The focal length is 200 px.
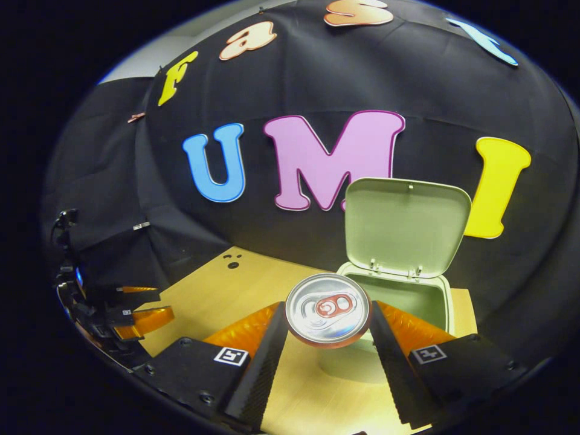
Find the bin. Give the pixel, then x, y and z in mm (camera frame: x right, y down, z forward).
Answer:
[417,299], at (250, 191, 299)

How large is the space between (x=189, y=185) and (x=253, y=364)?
83.9cm

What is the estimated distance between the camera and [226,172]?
2.012 feet

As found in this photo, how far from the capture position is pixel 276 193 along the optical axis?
573mm

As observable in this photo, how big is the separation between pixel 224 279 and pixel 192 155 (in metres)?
0.561

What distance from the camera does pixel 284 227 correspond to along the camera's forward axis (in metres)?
0.655

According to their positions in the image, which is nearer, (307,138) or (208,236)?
(307,138)

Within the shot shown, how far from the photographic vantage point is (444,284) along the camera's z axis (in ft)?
0.747

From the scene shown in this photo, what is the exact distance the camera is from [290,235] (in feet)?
2.193

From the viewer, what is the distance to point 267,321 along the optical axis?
0.374ft

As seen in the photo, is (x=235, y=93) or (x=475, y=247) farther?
(x=235, y=93)

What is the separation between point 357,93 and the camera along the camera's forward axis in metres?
0.326

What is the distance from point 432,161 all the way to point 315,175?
0.283 m

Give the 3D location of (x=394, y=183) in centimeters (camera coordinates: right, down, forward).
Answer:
(14.4, -5.5, 23.8)

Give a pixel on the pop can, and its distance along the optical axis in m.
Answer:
(327, 309), 0.120 m

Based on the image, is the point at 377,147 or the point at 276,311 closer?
the point at 276,311

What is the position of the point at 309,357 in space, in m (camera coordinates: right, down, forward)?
(0.027, 0.396, 0.366)

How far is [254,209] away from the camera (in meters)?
0.669

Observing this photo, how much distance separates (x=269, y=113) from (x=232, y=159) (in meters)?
0.203
